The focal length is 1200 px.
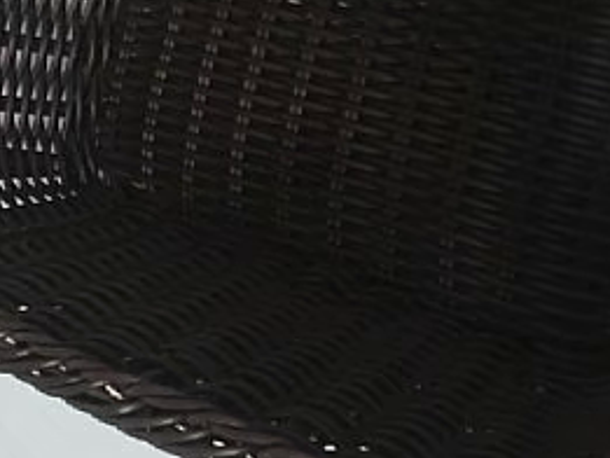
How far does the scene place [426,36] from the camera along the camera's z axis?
0.371m

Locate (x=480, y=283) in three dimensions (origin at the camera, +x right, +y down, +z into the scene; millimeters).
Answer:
(52, 16, 350)

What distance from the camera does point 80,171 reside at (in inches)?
16.65

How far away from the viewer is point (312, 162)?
385mm

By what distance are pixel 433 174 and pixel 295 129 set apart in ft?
0.169

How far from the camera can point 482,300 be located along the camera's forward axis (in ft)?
1.145

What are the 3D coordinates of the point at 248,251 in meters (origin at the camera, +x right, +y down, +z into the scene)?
(-0.018, 0.007, 0.383)

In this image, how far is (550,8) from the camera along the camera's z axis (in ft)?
1.155

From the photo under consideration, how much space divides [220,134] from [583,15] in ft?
0.414

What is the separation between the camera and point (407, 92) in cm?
37.2

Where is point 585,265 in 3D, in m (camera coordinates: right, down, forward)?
(0.079, 0.010, 0.335)

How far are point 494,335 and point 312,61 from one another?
0.359ft

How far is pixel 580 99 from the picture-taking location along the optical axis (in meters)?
0.343

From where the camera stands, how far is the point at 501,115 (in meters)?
0.355

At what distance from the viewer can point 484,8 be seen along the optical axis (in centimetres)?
36.3
